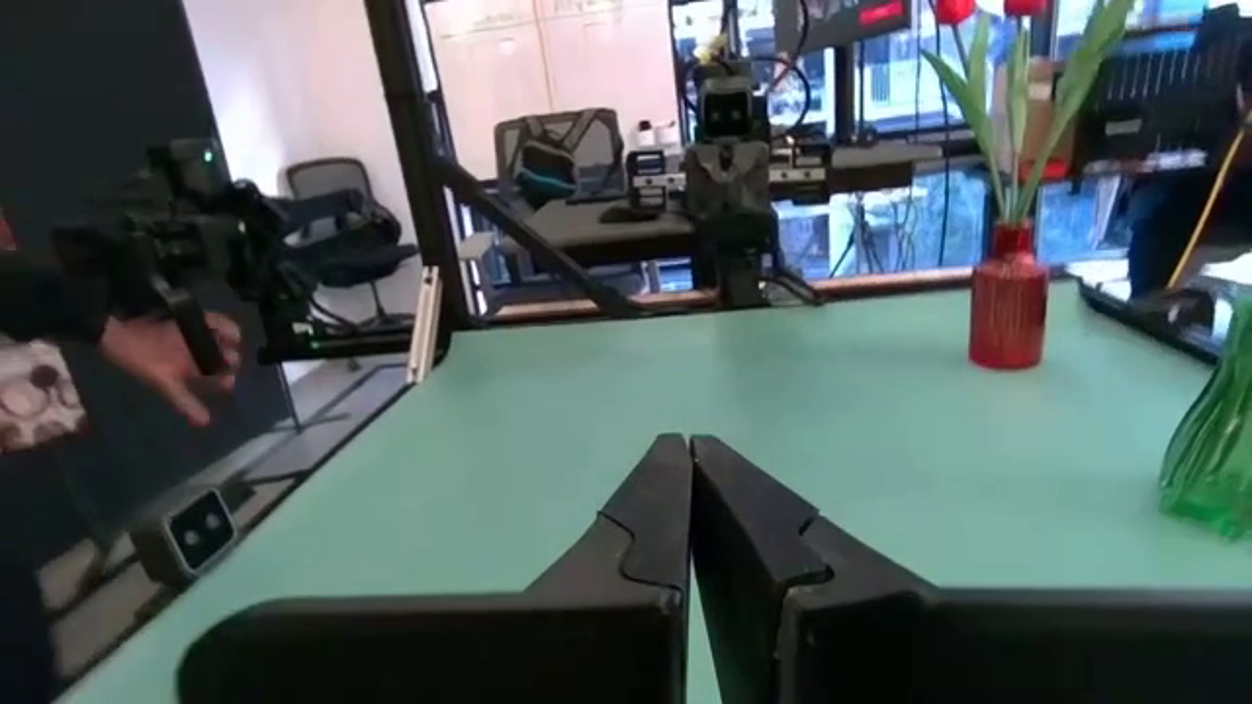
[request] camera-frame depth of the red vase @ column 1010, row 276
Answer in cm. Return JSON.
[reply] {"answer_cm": 53.0}
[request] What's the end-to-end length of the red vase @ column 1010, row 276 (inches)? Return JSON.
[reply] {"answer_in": 4.8}
